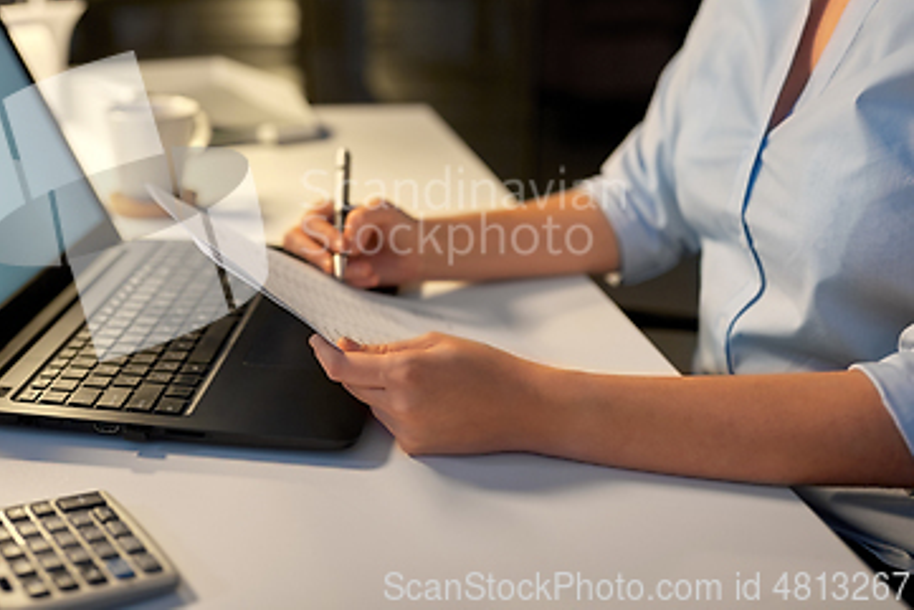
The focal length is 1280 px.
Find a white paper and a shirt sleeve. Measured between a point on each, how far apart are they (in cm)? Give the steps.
White paper: pixel (302, 284), depth ≈ 86.8 cm
Shirt sleeve: pixel (646, 188), depth ≈ 112.5 cm
Difference across the image ≈ 31.4 cm
Depth difference = 112.5 − 86.8 = 25.7 cm
Total distance = √(difference across the image² + depth difference²) = √(31.4² + 25.7²) = 40.6 cm
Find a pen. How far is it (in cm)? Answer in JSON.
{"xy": [343, 203], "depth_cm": 105.8}
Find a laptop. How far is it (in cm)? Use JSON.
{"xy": [26, 312], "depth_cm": 89.3}
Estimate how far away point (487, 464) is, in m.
0.765
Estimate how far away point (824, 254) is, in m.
0.885
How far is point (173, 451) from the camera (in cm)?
77.5
